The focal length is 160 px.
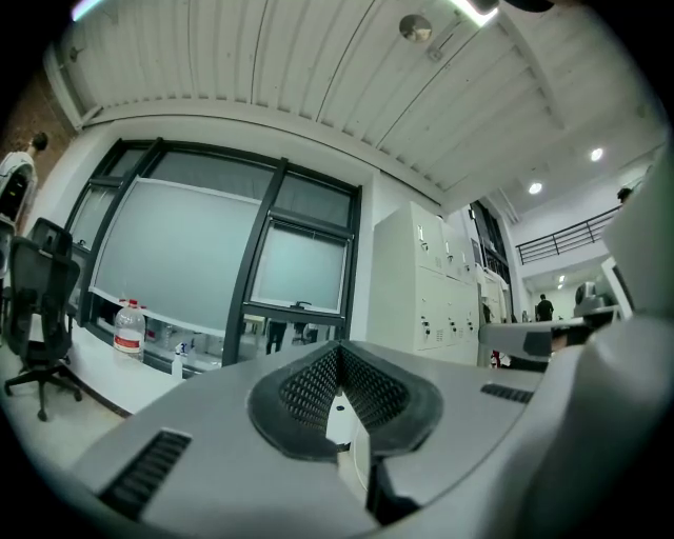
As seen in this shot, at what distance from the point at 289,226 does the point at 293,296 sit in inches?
25.56

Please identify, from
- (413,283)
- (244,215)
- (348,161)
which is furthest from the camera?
(348,161)

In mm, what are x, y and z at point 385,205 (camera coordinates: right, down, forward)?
(493, -620, 1501)

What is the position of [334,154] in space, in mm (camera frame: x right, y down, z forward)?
(-26, -1165, 1432)

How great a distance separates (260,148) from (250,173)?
0.937ft

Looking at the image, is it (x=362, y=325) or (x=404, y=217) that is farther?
(x=362, y=325)

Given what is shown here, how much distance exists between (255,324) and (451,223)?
109.13 inches

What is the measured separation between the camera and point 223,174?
1332 mm

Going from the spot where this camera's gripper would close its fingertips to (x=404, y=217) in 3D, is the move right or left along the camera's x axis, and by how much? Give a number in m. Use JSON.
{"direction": "right", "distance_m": 0.433}

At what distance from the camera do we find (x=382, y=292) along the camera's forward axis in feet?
3.358

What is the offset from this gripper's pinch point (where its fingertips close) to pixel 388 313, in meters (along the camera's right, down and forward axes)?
(0.303, 0.226, 0.809)

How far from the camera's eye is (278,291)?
50.54 inches

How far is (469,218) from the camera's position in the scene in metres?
2.460

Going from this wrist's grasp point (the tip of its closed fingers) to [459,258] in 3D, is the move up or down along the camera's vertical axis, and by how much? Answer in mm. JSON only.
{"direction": "up", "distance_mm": 122}

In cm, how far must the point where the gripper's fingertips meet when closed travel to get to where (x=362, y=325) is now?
112.2

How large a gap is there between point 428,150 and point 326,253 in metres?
1.730

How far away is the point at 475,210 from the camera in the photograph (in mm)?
2813

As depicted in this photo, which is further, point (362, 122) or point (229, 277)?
point (362, 122)

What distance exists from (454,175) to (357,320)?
7.508ft

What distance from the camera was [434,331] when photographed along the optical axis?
0.765m

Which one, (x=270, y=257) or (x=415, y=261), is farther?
(x=270, y=257)

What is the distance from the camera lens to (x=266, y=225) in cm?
127.5

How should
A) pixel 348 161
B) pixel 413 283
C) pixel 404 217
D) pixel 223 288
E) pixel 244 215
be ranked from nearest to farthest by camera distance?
pixel 413 283 < pixel 404 217 < pixel 223 288 < pixel 244 215 < pixel 348 161

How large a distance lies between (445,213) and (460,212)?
0.645 m

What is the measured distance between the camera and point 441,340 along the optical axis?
0.779 meters

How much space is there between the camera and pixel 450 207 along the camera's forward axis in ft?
6.589

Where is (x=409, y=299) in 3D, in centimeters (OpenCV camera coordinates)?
(38.3, 17.2, 79.1)
